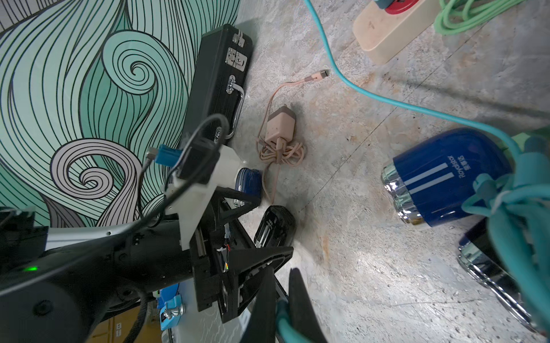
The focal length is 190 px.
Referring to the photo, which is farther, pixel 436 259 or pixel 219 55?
pixel 219 55

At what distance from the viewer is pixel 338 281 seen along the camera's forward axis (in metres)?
0.216

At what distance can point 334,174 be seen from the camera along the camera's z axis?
0.232 metres

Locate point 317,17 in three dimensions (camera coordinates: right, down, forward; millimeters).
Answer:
(53, -203, 274)

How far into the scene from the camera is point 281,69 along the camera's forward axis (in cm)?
33.8

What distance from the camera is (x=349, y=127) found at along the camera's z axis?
0.223m

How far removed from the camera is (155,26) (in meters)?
0.464

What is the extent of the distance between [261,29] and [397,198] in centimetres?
40.9

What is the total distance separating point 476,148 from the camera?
0.125 meters

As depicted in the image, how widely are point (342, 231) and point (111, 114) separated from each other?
23.14 inches

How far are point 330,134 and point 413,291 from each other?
166 millimetres

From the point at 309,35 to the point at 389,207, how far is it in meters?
0.255

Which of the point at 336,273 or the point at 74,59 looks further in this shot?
the point at 74,59

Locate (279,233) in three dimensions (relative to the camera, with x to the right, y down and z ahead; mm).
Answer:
(0, 82, 263)

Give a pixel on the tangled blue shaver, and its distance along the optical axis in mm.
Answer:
(440, 178), 135 mm

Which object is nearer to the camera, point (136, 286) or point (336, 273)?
point (136, 286)

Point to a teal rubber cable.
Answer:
(371, 95)

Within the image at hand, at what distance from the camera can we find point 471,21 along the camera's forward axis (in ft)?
0.473

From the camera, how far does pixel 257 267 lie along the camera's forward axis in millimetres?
192
